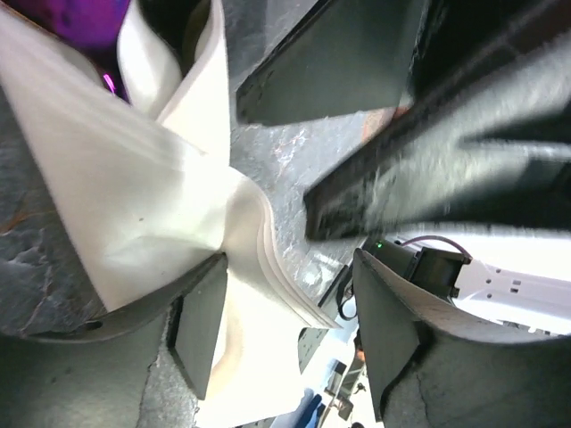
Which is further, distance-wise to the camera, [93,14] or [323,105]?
[323,105]

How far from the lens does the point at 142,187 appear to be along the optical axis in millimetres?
90

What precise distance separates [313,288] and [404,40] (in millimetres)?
268

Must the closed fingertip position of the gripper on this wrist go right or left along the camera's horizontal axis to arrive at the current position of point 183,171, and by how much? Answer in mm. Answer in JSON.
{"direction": "left", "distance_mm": 28}

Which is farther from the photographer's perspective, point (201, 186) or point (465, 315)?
point (201, 186)

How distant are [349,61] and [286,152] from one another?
6.7 cm

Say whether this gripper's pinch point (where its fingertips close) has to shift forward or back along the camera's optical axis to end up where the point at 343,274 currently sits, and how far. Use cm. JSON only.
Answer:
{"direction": "forward", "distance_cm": 30.1}

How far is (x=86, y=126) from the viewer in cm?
7.4

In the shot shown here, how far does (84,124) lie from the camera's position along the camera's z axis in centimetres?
7.4

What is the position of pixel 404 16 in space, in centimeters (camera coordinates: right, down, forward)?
(3.7, -6.5, 11.4)

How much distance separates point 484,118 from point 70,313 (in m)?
0.116

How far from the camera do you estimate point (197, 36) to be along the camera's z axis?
0.320 ft

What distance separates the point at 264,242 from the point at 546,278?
0.385 metres

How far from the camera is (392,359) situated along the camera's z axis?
0.287 feet

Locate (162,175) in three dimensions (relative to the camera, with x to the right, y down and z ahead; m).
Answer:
(-0.034, -0.011, 0.092)

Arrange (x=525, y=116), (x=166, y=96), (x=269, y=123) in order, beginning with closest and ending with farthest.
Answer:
(x=525, y=116), (x=166, y=96), (x=269, y=123)

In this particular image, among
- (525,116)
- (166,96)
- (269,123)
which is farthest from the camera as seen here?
(269,123)

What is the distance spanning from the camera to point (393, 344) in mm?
86

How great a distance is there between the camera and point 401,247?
0.515 metres

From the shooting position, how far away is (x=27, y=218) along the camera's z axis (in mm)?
78

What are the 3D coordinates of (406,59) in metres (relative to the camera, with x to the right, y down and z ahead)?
(0.042, -0.056, 0.125)

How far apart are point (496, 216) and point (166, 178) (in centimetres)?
8.7

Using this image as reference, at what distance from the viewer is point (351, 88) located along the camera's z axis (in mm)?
124

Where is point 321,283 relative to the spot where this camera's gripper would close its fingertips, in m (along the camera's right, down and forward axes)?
(0.035, 0.053, 0.221)

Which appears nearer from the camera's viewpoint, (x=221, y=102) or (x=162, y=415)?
(x=162, y=415)

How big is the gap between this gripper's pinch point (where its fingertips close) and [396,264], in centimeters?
38.3

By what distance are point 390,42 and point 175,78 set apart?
7.2 centimetres
